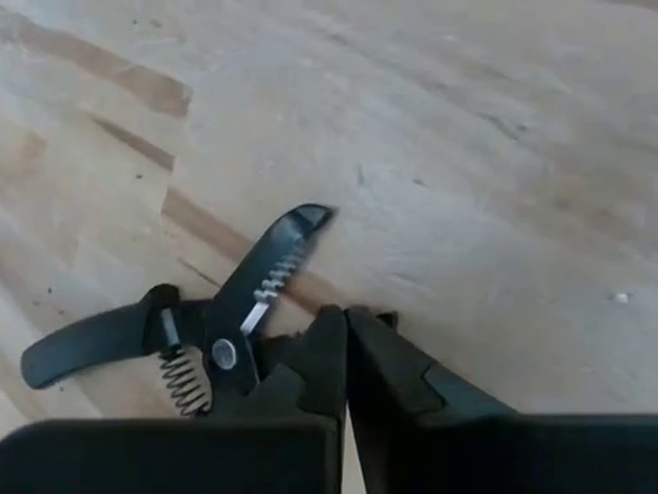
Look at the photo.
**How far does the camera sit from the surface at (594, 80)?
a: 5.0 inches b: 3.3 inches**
b: 3.3 inches

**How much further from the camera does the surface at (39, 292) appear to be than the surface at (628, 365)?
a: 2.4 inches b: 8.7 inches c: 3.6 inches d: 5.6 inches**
c: 3.6 inches

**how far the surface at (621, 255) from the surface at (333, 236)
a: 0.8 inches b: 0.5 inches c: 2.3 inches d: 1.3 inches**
c: 2.3 inches

